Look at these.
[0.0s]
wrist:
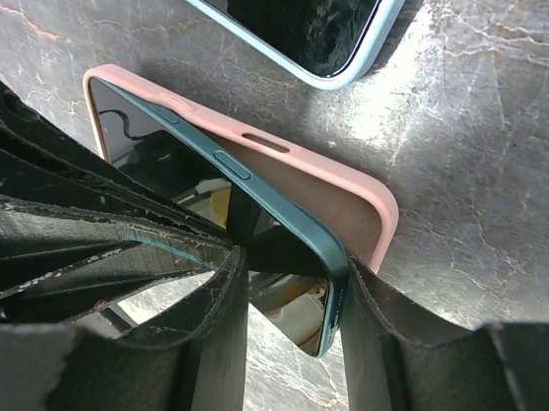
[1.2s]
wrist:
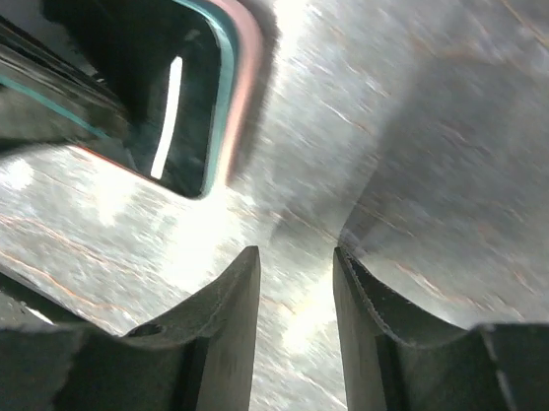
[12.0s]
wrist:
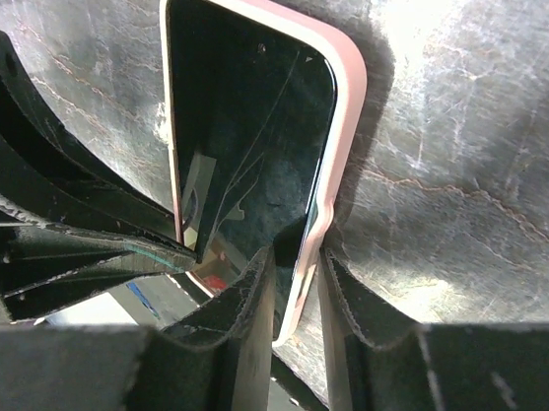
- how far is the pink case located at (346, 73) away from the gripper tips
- around 7.6 cm
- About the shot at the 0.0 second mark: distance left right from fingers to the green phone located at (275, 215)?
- left 0.7 cm
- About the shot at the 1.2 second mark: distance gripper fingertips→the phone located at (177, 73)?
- around 7.7 cm
